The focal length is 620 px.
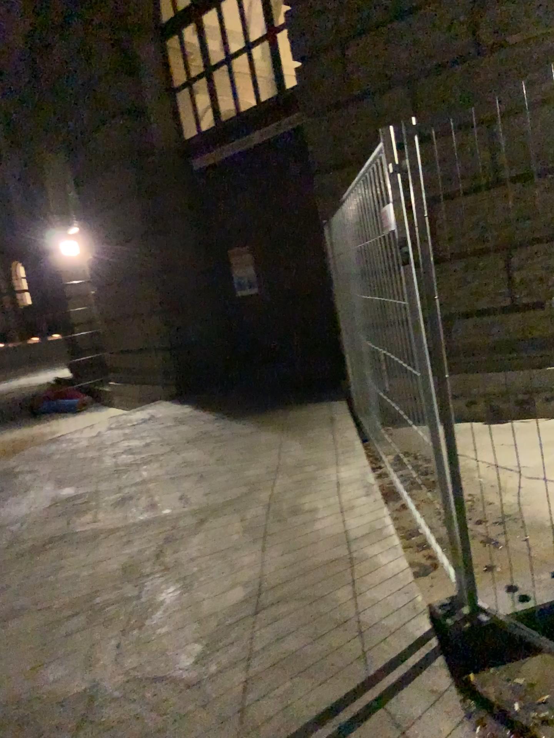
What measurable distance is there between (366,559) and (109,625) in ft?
4.00

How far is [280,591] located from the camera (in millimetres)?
2793

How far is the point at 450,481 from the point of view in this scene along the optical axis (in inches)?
90.9

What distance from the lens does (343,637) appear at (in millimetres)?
2387

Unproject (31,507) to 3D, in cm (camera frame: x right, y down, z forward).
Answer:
(-179, 108, 452)

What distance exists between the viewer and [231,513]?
12.3 ft

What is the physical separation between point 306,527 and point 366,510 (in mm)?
373

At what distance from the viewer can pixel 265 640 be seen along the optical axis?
245 centimetres

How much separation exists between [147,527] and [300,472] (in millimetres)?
1105

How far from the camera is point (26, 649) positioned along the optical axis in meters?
2.71

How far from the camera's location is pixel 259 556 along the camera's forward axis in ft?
10.3

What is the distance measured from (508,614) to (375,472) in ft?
5.97

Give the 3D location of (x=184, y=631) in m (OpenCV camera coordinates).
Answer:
(-0.39, 1.15, 2.62)

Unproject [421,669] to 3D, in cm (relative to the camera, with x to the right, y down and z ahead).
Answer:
(51, 108, 216)

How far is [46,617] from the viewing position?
2945 mm

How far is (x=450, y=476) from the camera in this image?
231cm
